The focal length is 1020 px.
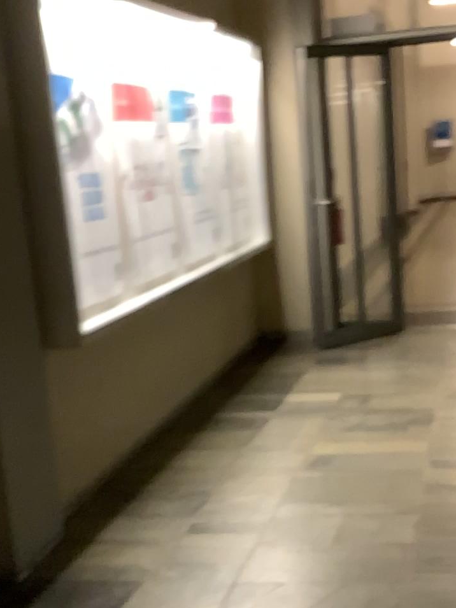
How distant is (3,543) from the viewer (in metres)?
3.70

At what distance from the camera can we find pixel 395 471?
459 cm

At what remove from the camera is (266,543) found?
3884mm

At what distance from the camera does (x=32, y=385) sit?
154 inches

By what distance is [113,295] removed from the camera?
498 centimetres

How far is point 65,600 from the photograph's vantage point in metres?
3.52

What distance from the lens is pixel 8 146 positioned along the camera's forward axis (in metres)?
3.95

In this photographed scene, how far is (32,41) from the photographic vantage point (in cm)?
403

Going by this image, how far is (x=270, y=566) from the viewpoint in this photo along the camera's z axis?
3.64 metres

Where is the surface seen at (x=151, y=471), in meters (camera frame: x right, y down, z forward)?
(-0.37, 0.81, 4.93)
